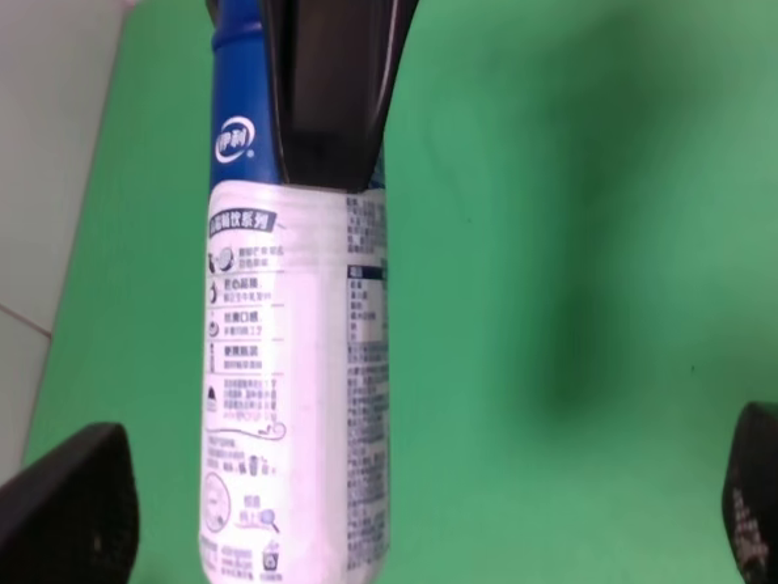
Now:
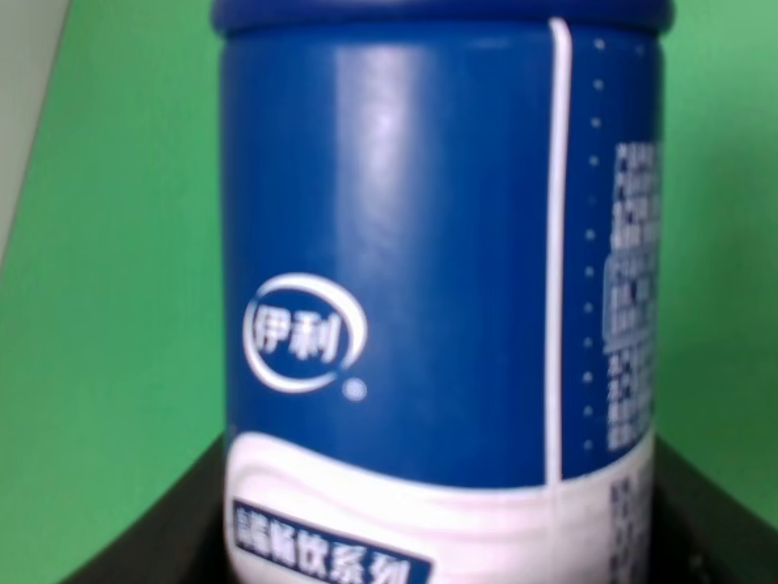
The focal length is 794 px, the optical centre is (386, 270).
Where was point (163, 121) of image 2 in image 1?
[185, 135]
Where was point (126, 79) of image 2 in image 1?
[156, 104]
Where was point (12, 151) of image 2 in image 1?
[68, 162]
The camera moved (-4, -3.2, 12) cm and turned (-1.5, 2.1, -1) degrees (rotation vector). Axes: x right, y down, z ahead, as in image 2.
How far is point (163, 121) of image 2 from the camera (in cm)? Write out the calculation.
Match in image 1: (185, 135)
Lens distortion: small
With the camera's turn undone = (185, 135) rotated by (1.5, -2.1, 1) degrees = (155, 108)
Shift in y = 108 − 121 = -13 px
Pixels from centre = 108 − 270 = -162 px
Depth = (focal length × move down − pixels from centre × move ahead) ÷ shift = (794 × (-3.2) − (-162) × 12) ÷ (-13) = (-2540.8 − (-1944)) ÷ (-13) = -596.8 ÷ (-13) = 45.9 cm
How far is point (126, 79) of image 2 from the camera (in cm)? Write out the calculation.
Match in image 1: (156, 104)
Lens distortion: small
With the camera's turn undone = (156, 104) rotated by (1.5, -2.1, 1) degrees = (126, 76)
Shift in y = 76 − 79 = -3 px, too small to triangulate
Depth by eye ≈ 49.7 cm
